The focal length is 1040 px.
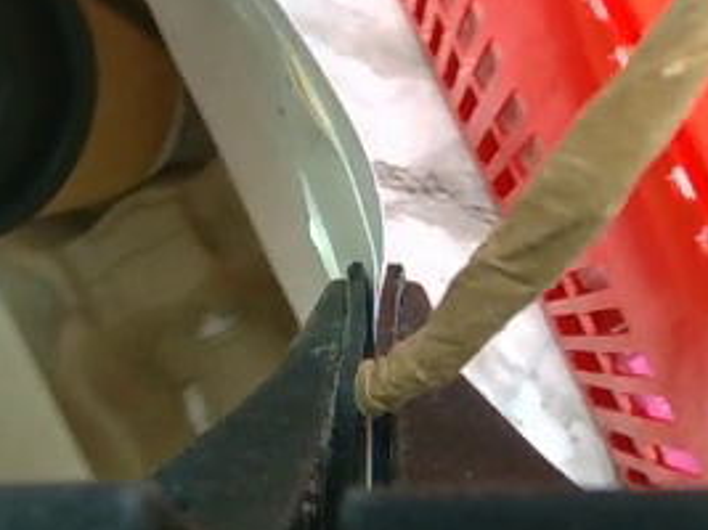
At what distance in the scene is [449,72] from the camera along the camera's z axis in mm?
402

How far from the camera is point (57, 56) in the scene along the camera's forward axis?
261 mm

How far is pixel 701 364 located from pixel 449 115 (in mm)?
191

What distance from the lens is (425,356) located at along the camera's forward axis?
98 millimetres

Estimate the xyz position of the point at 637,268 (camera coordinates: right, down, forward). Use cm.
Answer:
(7.8, 0.1, 28.3)

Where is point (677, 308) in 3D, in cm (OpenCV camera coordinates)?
(8.4, 1.1, 26.6)

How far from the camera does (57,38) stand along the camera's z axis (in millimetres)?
259

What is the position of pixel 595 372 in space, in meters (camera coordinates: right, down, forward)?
(0.088, 0.039, 0.378)

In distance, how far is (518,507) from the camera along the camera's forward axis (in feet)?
0.11

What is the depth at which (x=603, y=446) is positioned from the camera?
0.42 metres

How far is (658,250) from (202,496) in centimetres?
20.5

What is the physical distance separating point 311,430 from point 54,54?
0.19 m

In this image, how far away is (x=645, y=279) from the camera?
0.28 m

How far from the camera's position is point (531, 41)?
0.29 meters

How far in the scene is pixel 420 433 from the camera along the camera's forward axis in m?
0.09
